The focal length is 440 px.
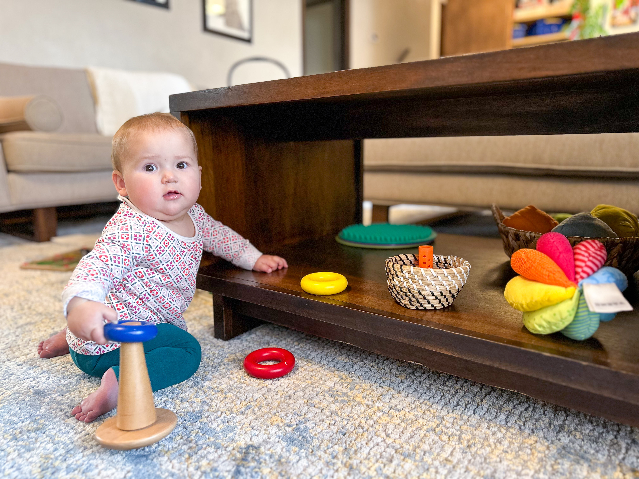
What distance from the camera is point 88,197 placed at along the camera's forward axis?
77.0 inches

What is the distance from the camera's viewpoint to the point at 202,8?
3121 mm

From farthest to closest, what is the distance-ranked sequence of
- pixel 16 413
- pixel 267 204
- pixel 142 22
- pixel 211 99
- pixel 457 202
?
pixel 142 22, pixel 457 202, pixel 267 204, pixel 211 99, pixel 16 413

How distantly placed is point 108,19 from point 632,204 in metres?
2.81

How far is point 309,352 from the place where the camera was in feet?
2.60

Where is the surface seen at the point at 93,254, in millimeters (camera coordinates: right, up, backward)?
(-325, -22, -636)

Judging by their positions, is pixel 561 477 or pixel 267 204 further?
pixel 267 204

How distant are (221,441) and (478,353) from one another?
0.33 meters

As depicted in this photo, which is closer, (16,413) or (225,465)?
(225,465)

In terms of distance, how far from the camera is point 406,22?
15.4 ft

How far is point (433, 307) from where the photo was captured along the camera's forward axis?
62 cm

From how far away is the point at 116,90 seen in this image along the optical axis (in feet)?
7.76

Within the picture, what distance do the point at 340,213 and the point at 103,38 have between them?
2215mm

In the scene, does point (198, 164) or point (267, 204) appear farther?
point (267, 204)

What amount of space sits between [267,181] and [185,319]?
1.16 feet

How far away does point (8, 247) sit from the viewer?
5.65 feet

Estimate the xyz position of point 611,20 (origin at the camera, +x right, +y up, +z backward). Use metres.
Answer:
(2.29, 1.72, -3.47)

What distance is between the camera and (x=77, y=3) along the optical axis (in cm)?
247

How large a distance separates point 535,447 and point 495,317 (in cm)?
16

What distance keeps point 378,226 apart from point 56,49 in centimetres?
228

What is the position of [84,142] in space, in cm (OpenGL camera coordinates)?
(-100, 41, -187)

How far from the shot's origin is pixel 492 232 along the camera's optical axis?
183cm

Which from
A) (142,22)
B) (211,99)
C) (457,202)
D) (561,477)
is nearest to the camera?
(561,477)
